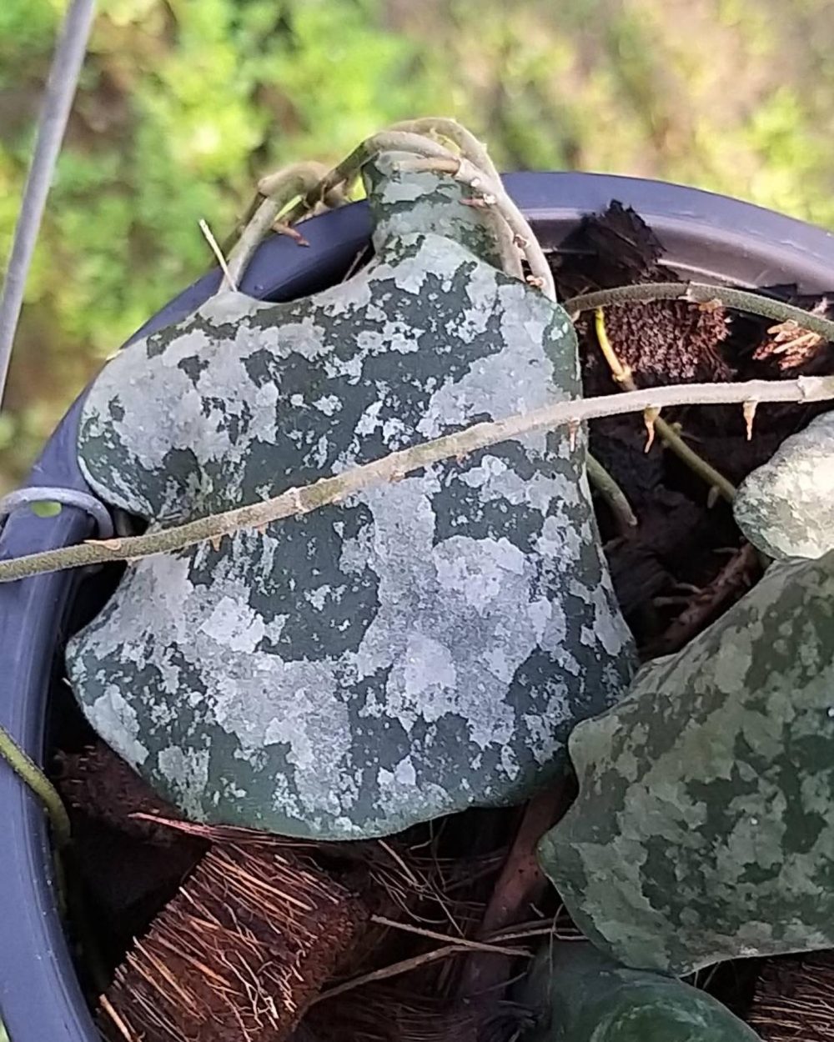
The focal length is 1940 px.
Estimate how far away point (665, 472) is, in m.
0.39
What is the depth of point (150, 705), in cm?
33.7
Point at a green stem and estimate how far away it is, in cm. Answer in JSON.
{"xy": [658, 422], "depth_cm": 37.8}
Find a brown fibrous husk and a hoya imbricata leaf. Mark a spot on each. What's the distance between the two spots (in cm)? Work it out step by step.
Brown fibrous husk: at (113, 793), depth ≈ 35.8 cm
Hoya imbricata leaf: at (370, 578), depth ≈ 33.1 cm
Offset across the image ≈ 6.3 cm
Depth offset = 35.8 − 33.1 = 2.7 cm
Straight-line distance = √(offset across the image² + depth offset²) = √(6.3² + 2.7²) = 6.9 cm
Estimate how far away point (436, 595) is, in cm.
33.0
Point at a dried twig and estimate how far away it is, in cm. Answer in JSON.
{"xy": [403, 968], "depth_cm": 35.2}
